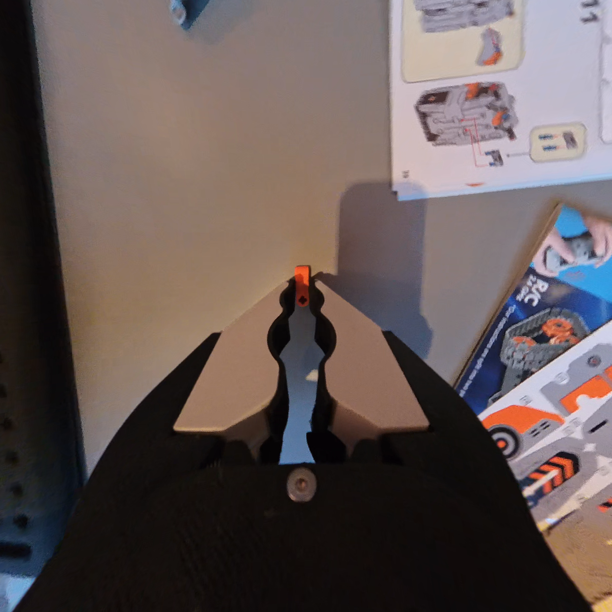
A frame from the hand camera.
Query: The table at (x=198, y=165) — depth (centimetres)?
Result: 15.8 centimetres
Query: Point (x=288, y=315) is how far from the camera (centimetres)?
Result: 12.8 centimetres
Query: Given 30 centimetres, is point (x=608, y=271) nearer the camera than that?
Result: yes
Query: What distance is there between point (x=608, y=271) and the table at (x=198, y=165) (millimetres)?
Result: 233 millimetres
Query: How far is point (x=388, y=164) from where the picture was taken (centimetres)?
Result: 14.6 centimetres
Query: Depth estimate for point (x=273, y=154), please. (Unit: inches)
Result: 6.0 inches
